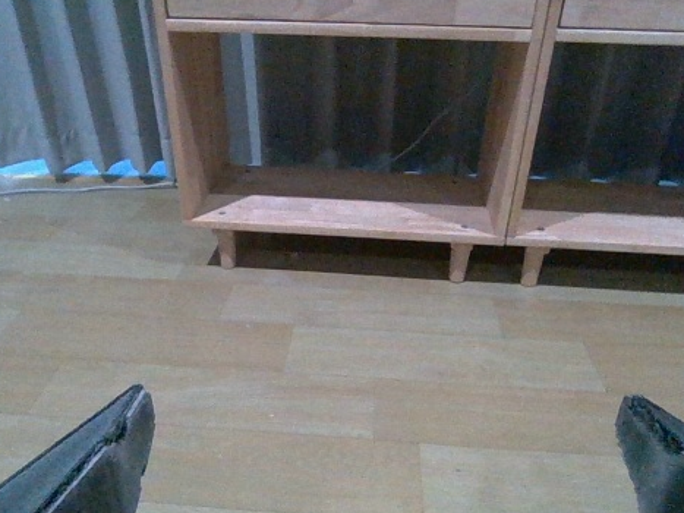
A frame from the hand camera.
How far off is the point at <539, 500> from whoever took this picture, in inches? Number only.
28.2
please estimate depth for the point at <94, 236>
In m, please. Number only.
1.285
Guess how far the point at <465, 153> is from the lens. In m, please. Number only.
1.360
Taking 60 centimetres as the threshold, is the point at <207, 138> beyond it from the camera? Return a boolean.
True
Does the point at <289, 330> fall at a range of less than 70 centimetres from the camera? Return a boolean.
False
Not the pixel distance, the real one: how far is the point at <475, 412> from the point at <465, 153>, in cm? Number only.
69.4
